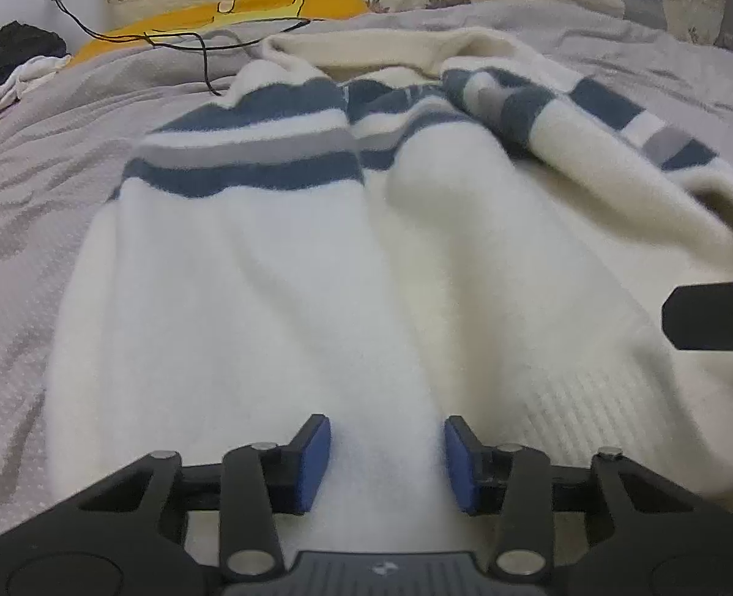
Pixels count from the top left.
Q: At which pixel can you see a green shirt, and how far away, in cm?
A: not visible
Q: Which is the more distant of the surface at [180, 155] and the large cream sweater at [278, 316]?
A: the surface at [180, 155]
